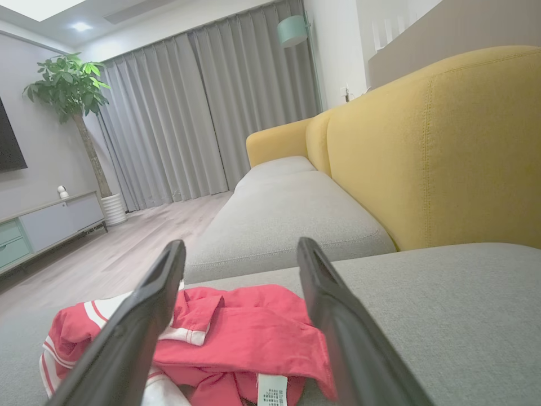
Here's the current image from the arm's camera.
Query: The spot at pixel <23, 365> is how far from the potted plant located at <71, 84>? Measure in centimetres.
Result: 348.5 centimetres
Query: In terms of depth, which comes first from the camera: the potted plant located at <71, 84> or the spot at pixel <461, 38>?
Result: It looks like the spot at pixel <461, 38> is nearer.
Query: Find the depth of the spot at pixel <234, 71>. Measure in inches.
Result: The depth is 146.3 inches.
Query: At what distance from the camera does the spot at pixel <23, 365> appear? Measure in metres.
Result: Somewhere near 0.340 metres.
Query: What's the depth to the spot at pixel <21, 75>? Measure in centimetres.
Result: Looks like 265.7 centimetres.
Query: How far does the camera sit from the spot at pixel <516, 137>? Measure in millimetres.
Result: That's 549 millimetres.
